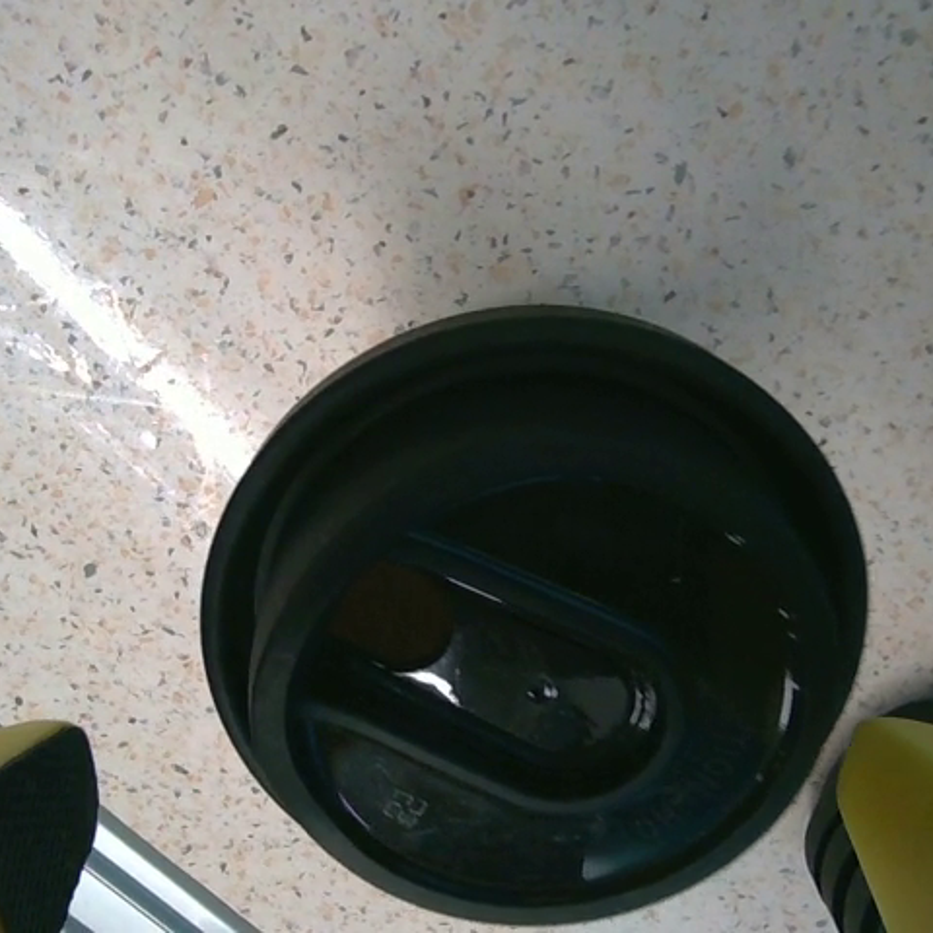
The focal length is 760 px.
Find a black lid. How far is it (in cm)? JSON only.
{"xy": [525, 603], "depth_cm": 8.6}
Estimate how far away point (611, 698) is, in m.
0.09
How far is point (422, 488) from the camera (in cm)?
8.0
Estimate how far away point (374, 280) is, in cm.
19.2
